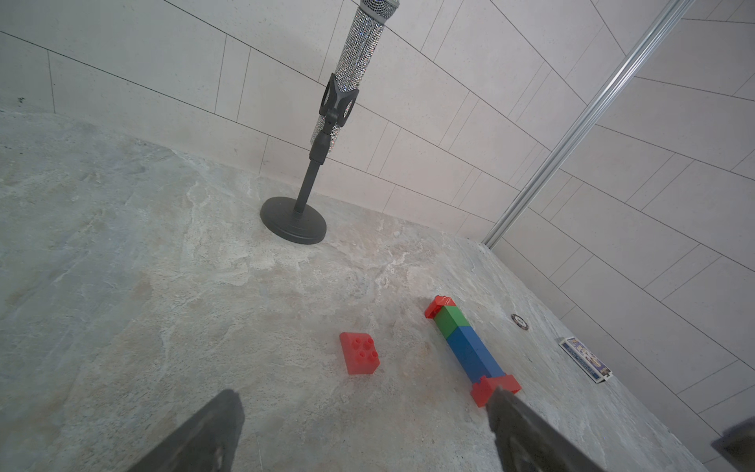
- the small green brick located at (449, 318) left/right of gripper: right
- the blue brick located at (478, 362) fingertip range (inches): 13
- TCP to the small green brick located at (449, 318) along tool axis (inches): 10
